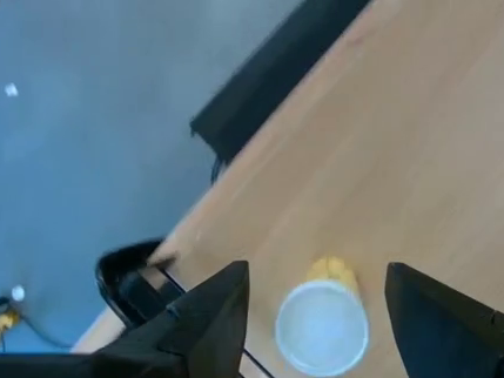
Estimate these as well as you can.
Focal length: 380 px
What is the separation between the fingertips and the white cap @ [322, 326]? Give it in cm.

1.4

